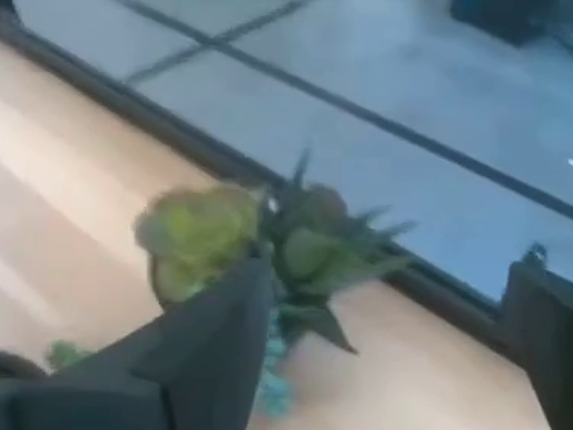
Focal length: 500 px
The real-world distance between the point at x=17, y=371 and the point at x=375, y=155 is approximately 158.8 centimeters.
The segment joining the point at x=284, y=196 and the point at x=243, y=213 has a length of 3.1 centimeters.
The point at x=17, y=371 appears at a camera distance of 24.0 centimeters.
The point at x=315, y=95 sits 202.6 centimeters from the camera.
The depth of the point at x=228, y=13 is 245.9 centimeters.
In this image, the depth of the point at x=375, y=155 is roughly 174.0 centimeters.
